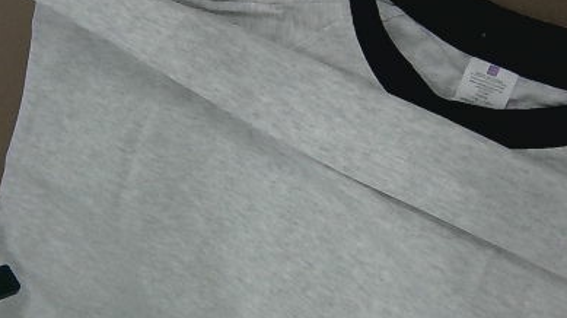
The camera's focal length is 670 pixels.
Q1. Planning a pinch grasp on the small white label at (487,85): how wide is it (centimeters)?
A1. Best guess: 2.5 cm.

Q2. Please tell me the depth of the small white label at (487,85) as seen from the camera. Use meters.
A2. Around 0.348 m.

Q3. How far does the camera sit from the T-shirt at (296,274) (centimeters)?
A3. 39.8 cm from the camera.

